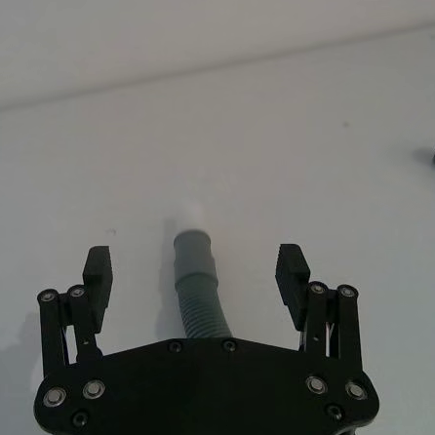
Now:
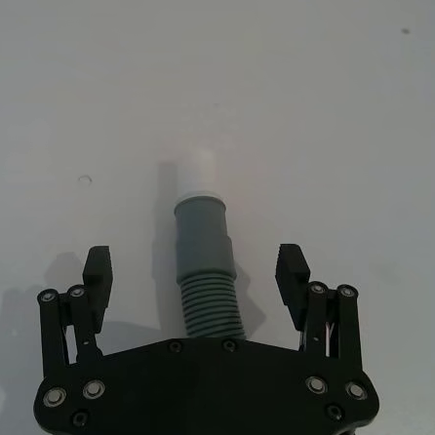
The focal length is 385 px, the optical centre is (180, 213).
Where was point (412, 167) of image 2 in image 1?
[352, 210]
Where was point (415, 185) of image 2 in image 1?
[355, 222]
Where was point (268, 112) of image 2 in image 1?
[242, 181]
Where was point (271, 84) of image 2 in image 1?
[244, 163]
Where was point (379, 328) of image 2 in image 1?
hidden
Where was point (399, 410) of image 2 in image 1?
hidden
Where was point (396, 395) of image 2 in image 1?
hidden
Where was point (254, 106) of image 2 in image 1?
[231, 178]
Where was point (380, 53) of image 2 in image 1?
[326, 138]
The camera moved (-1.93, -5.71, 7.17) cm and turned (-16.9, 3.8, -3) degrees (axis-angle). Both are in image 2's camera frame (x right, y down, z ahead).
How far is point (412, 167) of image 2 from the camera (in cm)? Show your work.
Match in image 1: (352, 210)
Lens distortion: small
Without the rotation = (352, 210) rotated by (16.9, -3.8, 3) degrees = (332, 103)
Parallax in x = 332 - 412 = -80 px
Pixels from centre = 332 - 180 = 152 px
Depth = (focal length × move right - pixels from centre × move ahead) / parallax = (385 × (-1.93) - 152 × 7.17) / (-80) = (-743.05 - 1089.84) / (-80) = -1832.89 / (-80) = 22.9 cm
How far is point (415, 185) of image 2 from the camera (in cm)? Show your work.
Match in image 1: (355, 222)
Lens distortion: small
Without the rotation = (355, 222) rotated by (16.9, -3.8, 3) degrees = (332, 116)
Parallax in x = 332 - 415 = -83 px
Pixels from centre = 332 - 180 = 152 px
Depth = (focal length × move right - pixels from centre × move ahead) / parallax = (385 × (-1.93) - 152 × 7.17) / (-83) = (-743.05 - 1089.84) / (-83) = -1832.89 / (-83) = 22.1 cm
